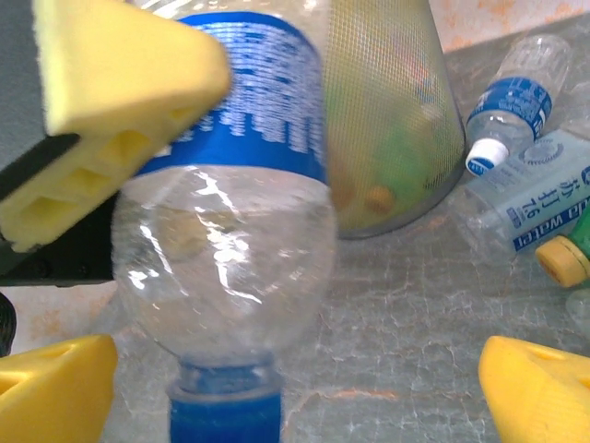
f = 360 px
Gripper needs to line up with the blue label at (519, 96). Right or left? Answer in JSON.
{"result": "right"}
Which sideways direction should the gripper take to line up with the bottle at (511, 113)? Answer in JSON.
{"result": "right"}
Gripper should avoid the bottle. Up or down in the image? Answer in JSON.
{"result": "down"}
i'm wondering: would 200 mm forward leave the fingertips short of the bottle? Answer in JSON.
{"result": true}
